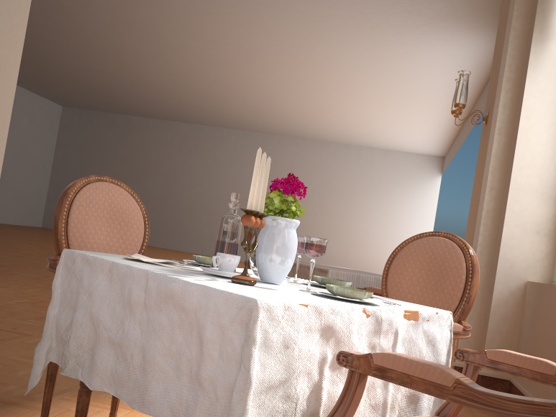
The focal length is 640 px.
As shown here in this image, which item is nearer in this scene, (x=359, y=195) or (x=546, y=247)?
(x=546, y=247)

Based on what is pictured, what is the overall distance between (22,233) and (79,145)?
6150mm

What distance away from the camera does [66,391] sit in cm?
275

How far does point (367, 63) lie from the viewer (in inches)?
427

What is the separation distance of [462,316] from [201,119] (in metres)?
17.3

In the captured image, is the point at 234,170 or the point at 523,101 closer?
the point at 523,101

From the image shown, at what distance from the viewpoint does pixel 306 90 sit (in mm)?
13387

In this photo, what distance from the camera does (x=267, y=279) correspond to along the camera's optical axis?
1672 millimetres

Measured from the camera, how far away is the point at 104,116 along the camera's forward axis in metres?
20.6

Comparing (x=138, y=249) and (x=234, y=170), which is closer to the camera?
(x=138, y=249)

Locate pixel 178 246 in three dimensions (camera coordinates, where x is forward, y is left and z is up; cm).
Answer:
(1982, 309, -120)

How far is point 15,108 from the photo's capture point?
1839 cm

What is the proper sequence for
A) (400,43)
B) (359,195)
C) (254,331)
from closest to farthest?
(254,331) < (400,43) < (359,195)

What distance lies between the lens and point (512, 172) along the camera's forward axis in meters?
4.28

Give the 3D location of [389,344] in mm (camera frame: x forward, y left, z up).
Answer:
(1534, -269, -327)

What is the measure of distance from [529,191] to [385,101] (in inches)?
365

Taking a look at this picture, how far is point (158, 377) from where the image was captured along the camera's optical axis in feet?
4.48

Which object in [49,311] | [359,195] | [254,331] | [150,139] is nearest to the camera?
[254,331]

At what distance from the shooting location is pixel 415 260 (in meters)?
2.44

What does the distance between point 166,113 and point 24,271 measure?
40.8 feet

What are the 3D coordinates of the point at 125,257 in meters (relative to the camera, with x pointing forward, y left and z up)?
(1.78, 0.43, -0.14)

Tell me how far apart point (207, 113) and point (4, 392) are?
620 inches

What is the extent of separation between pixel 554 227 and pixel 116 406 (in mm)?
3090
